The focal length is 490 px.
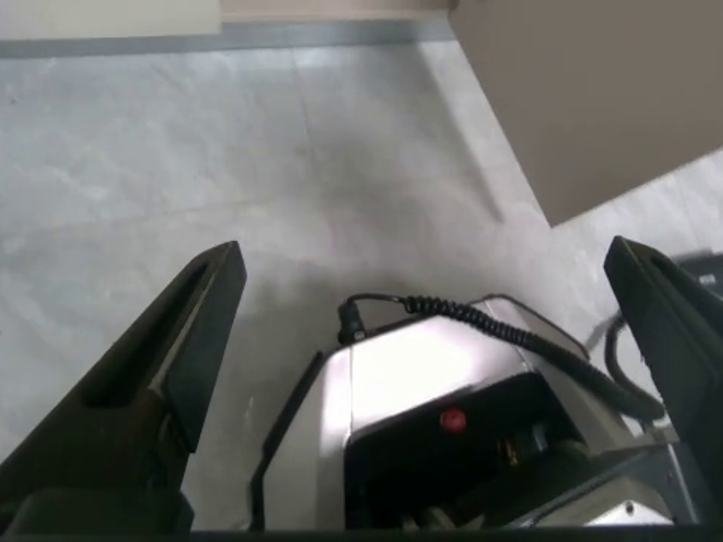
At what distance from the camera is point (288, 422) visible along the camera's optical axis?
1.654ft

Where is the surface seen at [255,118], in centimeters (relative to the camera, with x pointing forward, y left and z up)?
(81.3, 17.4, 25.0)

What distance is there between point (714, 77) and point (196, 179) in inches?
26.95

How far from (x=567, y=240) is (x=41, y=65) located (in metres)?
0.919

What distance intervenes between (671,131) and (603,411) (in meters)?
0.328

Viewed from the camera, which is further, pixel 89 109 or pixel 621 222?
pixel 621 222

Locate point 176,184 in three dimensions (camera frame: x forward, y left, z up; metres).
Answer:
(0.764, 0.282, 0.132)

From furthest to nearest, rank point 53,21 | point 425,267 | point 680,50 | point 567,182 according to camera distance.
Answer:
point 425,267 > point 567,182 > point 53,21 > point 680,50

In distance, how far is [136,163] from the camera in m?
0.755

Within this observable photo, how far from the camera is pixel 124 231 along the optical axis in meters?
0.734

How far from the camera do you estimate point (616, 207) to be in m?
0.979

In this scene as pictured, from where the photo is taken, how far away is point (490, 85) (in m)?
0.785

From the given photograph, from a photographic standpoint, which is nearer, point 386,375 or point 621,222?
point 386,375

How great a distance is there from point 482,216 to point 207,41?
1.779ft

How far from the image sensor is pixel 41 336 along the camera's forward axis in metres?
0.683

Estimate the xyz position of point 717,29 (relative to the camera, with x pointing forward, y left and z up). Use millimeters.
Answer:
(452, -345, 235)

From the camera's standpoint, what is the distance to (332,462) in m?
0.489

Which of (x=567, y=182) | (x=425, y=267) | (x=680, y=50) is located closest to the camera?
(x=680, y=50)

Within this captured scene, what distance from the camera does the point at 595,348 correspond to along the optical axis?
0.895 meters

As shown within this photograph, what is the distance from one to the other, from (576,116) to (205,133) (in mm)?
555

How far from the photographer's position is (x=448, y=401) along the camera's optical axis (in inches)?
20.35

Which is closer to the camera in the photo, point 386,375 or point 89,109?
point 386,375

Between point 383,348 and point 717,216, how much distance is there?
0.977 meters
